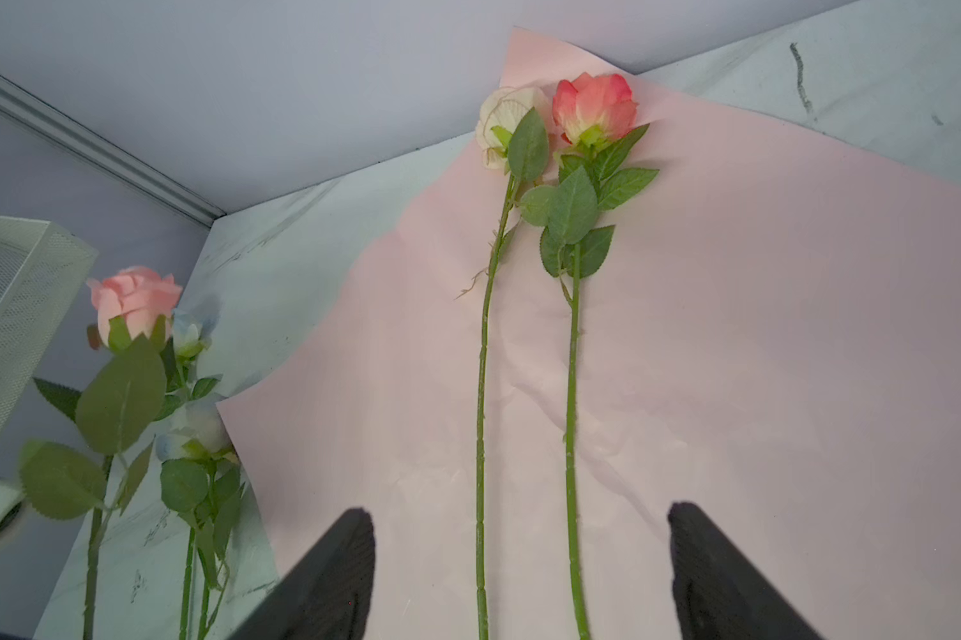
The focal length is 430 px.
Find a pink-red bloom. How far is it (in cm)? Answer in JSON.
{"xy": [592, 103], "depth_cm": 34.2}
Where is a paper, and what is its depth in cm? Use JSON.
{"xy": [856, 369], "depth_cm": 24.3}
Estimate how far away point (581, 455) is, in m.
0.29
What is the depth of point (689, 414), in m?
0.27
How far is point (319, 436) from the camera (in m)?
0.41
